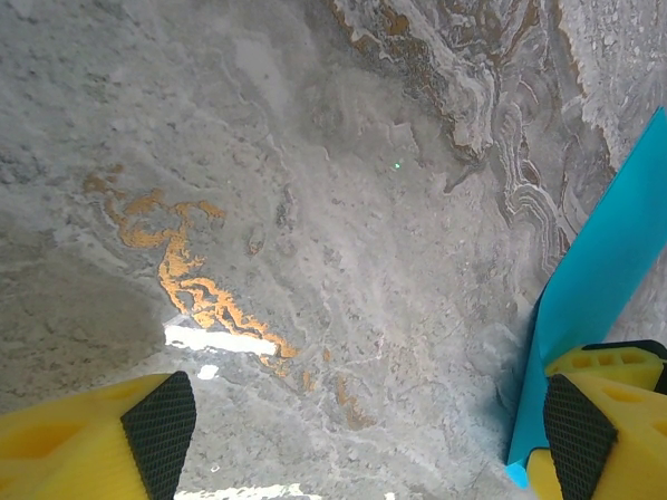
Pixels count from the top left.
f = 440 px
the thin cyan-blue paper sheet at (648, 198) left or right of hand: right
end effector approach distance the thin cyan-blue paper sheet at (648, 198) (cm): 14.5
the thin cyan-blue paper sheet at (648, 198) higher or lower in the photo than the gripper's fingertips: higher
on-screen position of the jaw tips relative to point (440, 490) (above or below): above
